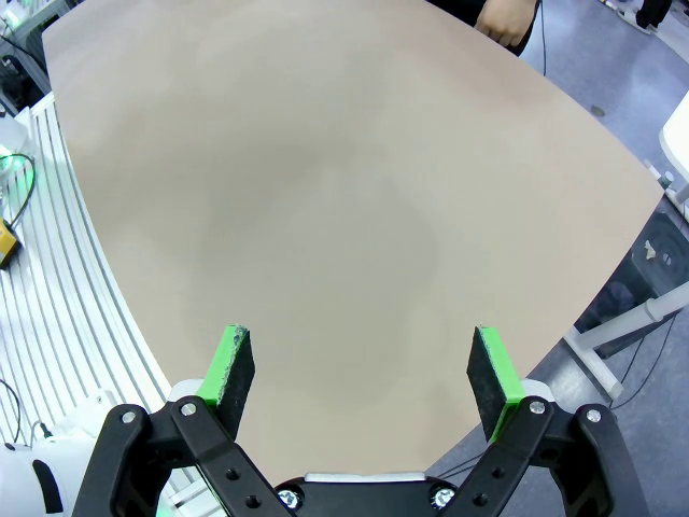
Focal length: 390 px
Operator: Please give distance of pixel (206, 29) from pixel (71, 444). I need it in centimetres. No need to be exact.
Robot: 64 centimetres
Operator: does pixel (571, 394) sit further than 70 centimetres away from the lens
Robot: yes
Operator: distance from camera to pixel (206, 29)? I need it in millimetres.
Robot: 531 millimetres
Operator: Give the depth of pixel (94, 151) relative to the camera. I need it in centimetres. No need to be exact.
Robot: 45 centimetres
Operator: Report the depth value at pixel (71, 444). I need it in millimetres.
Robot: 361 millimetres
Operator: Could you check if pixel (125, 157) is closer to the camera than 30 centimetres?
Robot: no
